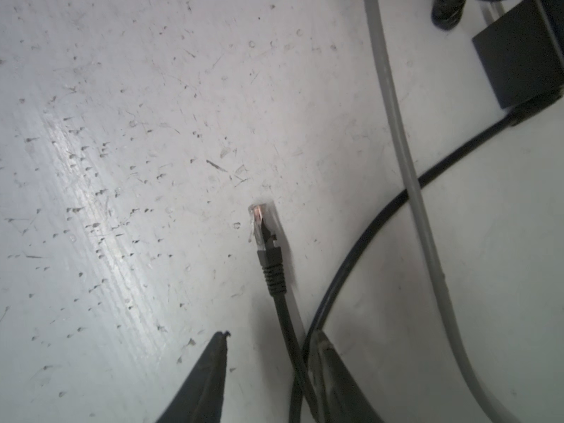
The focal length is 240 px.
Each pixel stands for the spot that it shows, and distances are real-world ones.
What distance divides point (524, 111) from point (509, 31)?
46 millimetres

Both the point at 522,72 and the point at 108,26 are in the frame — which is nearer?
the point at 108,26

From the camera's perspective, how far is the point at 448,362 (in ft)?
0.497

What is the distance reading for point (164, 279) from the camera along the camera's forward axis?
118mm

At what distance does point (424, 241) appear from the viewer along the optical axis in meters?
0.150

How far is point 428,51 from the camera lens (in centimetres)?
15.3

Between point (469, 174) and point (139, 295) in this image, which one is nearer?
point (139, 295)

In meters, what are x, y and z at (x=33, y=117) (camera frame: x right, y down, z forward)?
(-0.120, -0.042, 0.107)

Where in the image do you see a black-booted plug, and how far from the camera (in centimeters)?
(263, 231), 12.6 centimeters

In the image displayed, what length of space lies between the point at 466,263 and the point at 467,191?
0.043 metres

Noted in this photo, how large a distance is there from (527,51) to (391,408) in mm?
205

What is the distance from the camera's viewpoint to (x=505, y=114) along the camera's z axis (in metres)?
0.164

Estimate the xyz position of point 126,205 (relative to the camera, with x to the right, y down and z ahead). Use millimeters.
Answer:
(-78, -3, 115)

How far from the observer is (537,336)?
0.543 ft

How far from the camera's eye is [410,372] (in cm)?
14.6

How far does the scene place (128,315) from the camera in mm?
115

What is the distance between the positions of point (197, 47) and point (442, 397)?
0.237 m
